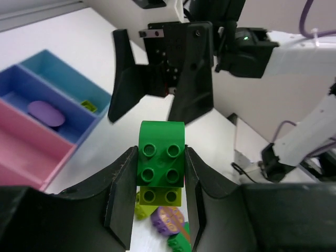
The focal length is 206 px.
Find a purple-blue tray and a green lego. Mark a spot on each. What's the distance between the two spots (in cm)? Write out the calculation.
Purple-blue tray: pixel (21, 94), depth ≈ 39.2 cm
Green lego: pixel (161, 158), depth ≈ 13.9 cm
Gap in the image plane ≈ 29.3 cm
Depth gap = 39.2 - 13.9 = 25.3 cm
Straight-line distance = √(gap in the image plane² + depth gap²) = √(29.3² + 25.3²) = 38.7 cm
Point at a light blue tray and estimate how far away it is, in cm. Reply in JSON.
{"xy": [63, 73], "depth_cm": 43.2}
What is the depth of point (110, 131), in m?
0.474
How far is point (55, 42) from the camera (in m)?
0.530
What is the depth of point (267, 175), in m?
0.554
